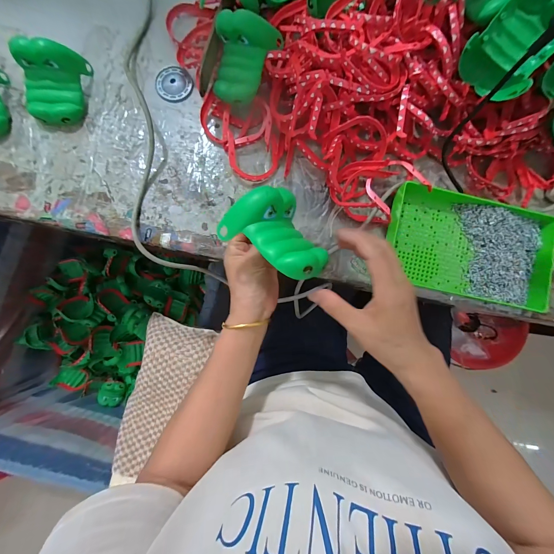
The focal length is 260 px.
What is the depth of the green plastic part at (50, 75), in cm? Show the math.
Edges: (50, 39), (50, 125)
Physical size ≈ 11.8 cm
Size in the image = 125 - 39 = 86 px
Depth = focal length × physical size / size in the image = 260 × 11.8 / 86 = 35.7 cm
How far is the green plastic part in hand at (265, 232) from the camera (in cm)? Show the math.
Edges: (229, 209), (327, 263)
Physical size ≈ 11.0 cm
Size in the image = √((327 - 229)² + (263 - 209)²) = 112 px
Depth = focal length × physical size / size in the image = 260 × 11.0 / 112 = 25.5 cm
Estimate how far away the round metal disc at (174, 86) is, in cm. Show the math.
Edges: (155, 84), (193, 84)
Physical size ≈ 6.0 cm
Size in the image = 193 - 155 = 38 px
Depth = focal length × physical size / size in the image = 260 × 6.0 / 38 = 41.1 cm
